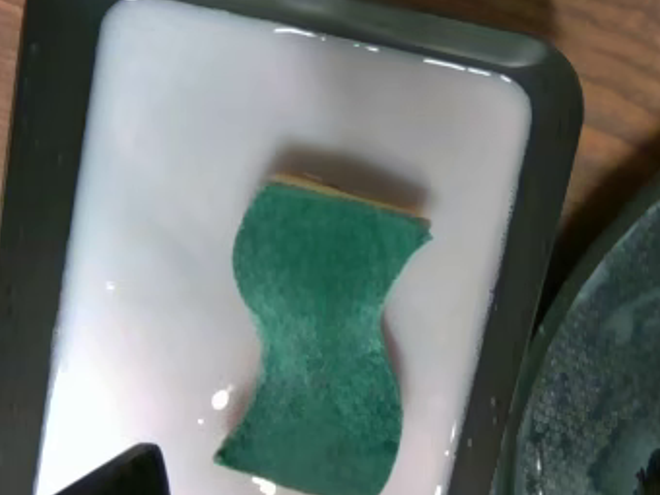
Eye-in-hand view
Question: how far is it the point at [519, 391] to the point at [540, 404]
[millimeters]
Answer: 23 millimeters

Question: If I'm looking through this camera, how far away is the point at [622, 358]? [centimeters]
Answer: 25.6 centimeters

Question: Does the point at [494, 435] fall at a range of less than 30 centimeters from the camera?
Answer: yes

